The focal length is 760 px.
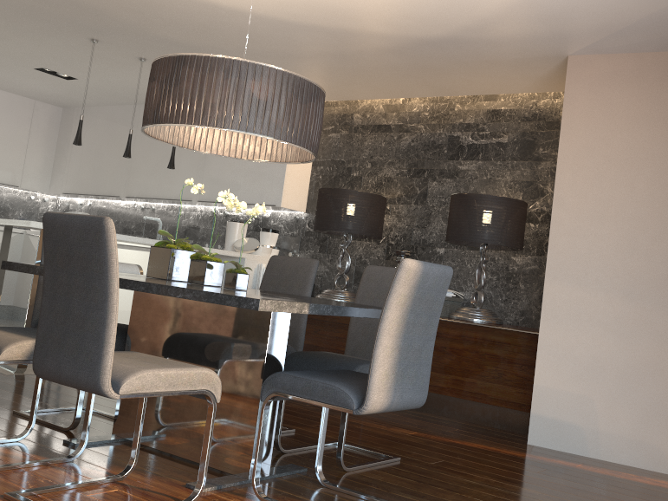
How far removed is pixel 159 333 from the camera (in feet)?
11.8

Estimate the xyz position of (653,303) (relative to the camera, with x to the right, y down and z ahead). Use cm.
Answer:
(189, 32, 438)

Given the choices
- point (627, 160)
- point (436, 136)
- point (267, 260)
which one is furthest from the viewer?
point (267, 260)

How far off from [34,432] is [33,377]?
62.8 inches

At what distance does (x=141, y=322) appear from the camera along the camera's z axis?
369 cm

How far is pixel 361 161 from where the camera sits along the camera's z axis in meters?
6.97

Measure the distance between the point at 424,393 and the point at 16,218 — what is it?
7.68m

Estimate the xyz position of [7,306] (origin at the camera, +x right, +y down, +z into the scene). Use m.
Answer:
(-3.59, 0.61, 8.82)

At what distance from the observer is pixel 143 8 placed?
517 cm

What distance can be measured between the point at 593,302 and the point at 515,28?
174 centimetres

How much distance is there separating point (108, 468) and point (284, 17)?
3.01m

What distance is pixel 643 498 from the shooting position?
11.8 feet

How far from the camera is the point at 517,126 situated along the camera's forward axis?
6043 mm

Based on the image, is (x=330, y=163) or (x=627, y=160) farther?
(x=330, y=163)

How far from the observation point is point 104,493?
2846mm

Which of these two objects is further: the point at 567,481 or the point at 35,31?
the point at 35,31

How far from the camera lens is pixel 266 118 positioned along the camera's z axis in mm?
3215

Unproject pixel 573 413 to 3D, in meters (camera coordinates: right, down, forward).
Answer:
(1.45, 0.99, 4.58)

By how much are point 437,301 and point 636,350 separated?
2068mm

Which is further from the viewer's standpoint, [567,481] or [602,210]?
[602,210]

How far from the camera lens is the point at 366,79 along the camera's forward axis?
6110 mm

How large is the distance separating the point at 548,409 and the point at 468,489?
142 centimetres

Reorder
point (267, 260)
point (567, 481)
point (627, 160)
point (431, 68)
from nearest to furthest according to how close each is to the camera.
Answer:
point (567, 481), point (627, 160), point (431, 68), point (267, 260)
